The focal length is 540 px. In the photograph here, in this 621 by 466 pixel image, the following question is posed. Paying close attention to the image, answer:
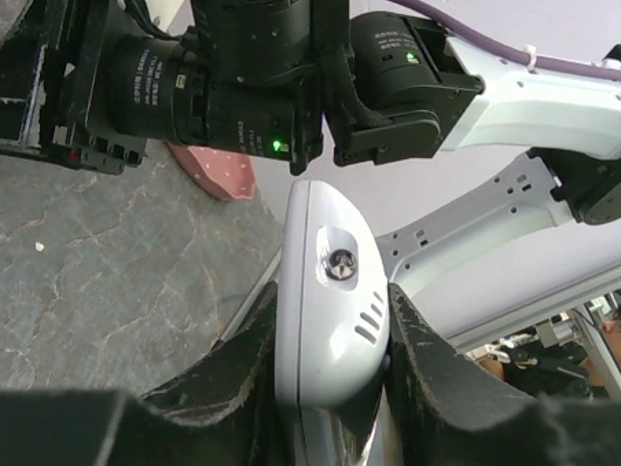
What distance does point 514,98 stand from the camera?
315 millimetres

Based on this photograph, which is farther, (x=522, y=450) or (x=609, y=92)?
(x=609, y=92)

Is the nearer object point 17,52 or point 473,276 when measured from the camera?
point 17,52

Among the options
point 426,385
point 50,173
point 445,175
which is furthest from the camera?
point 445,175

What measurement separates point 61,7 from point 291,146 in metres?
0.134

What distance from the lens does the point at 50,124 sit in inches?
11.30

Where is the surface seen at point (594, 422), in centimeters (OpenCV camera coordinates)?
(1.8, 1.2, 3.3)

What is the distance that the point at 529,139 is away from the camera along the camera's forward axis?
353 mm

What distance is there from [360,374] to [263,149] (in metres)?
0.223

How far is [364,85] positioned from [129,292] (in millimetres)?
256

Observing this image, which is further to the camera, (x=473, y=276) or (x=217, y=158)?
(x=473, y=276)

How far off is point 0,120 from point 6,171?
0.307 feet

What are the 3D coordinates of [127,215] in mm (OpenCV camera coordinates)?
(-157, -16, 474)

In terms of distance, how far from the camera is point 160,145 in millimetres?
588

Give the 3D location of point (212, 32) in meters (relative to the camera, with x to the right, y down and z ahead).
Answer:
(-0.043, -0.088, 0.236)

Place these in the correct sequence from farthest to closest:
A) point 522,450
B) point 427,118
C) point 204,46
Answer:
point 427,118, point 204,46, point 522,450

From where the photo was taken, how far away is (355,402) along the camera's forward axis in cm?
8.7

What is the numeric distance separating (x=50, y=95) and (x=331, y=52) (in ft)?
0.484

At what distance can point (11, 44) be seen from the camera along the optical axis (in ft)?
0.930

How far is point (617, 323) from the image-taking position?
3.293 feet

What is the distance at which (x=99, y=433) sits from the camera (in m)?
0.034

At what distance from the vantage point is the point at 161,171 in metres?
0.567

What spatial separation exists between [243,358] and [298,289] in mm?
16
